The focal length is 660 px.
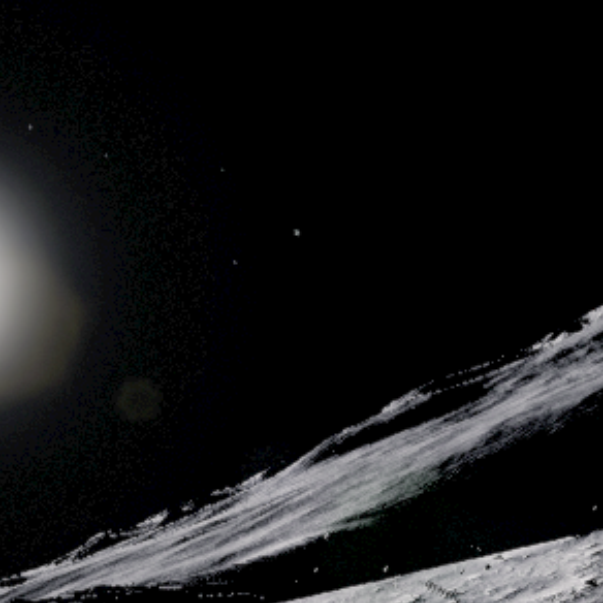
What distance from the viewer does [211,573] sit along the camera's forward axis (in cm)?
5137

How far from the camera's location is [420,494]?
254 feet

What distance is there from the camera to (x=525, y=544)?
65052 millimetres

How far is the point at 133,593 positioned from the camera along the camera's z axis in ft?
30.9

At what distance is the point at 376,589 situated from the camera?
4.57m
